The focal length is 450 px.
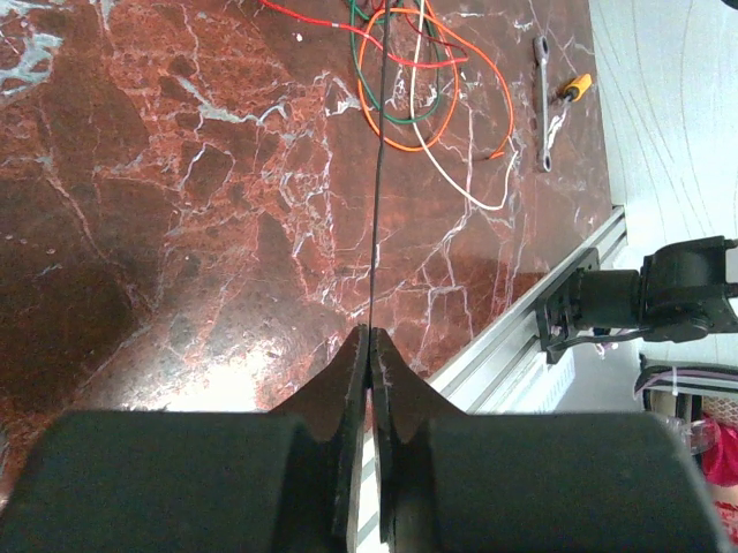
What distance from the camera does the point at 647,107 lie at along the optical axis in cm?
61.8

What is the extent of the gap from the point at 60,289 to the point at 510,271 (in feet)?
1.06

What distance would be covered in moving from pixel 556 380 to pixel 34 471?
47.4 centimetres

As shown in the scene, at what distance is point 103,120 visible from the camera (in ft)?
0.49

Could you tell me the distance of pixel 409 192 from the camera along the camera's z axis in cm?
27.7

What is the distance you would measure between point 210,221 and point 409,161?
0.14m

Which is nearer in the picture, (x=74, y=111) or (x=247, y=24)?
(x=74, y=111)

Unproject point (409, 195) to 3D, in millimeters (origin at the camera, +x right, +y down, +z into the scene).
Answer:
(24, -51, 277)

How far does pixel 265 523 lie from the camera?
0.03 meters

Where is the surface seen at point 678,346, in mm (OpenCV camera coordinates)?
(474, 105, 688)

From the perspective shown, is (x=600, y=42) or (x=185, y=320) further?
(x=600, y=42)

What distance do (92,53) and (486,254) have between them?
0.28 m

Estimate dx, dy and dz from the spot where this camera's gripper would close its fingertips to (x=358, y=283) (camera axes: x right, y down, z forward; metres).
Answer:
(0.000, -0.015, 0.091)

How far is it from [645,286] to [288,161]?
364 mm

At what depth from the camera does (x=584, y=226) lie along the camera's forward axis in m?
0.55

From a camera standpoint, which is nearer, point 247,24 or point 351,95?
point 247,24

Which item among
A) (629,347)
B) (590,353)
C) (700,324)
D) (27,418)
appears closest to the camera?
(27,418)

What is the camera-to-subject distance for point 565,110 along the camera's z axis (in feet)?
1.64

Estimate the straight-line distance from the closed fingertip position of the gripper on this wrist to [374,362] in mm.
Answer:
41

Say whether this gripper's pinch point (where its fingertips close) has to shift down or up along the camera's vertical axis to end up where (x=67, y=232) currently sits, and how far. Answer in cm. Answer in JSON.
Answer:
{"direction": "up", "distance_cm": 3.2}

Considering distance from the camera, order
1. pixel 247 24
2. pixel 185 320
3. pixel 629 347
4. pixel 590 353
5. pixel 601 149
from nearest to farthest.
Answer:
pixel 185 320 < pixel 247 24 < pixel 590 353 < pixel 601 149 < pixel 629 347

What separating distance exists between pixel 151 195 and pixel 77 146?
0.086 feet

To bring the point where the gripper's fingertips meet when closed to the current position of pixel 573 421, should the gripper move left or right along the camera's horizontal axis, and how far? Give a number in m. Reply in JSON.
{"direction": "right", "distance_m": 0.022}

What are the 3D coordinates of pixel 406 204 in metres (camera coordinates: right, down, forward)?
(0.022, -0.045, 0.274)

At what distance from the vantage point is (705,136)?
0.60 meters

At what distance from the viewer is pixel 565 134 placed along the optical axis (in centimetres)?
49.8

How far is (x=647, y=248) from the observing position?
2.277 feet
